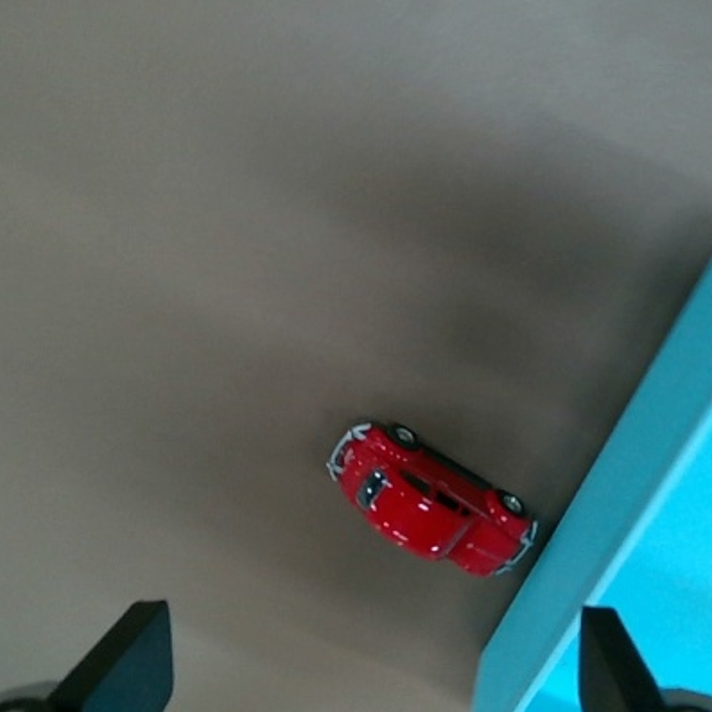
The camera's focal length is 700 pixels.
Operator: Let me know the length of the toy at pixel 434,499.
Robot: 11.6 centimetres.
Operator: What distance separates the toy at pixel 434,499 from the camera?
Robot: 34.7 centimetres.
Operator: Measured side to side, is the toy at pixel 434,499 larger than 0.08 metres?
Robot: No.
